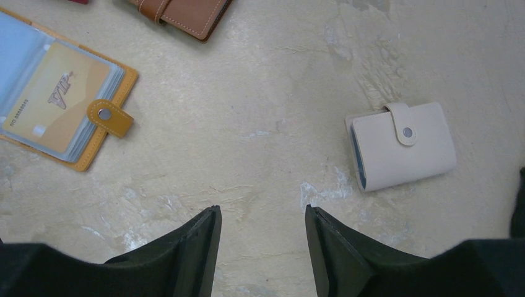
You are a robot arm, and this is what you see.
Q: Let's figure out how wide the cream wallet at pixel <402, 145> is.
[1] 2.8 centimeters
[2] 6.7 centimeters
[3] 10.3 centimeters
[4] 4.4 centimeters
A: [3] 10.3 centimeters
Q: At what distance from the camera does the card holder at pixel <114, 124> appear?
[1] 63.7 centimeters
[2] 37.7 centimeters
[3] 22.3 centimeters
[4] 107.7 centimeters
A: [3] 22.3 centimeters
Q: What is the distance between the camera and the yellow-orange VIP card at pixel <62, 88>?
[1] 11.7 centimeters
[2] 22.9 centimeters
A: [2] 22.9 centimeters
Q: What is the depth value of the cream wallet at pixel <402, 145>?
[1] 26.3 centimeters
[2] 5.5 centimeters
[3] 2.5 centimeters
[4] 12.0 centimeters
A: [1] 26.3 centimeters
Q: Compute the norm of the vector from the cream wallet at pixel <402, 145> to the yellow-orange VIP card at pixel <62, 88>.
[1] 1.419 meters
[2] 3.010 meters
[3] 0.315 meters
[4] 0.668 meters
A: [3] 0.315 meters
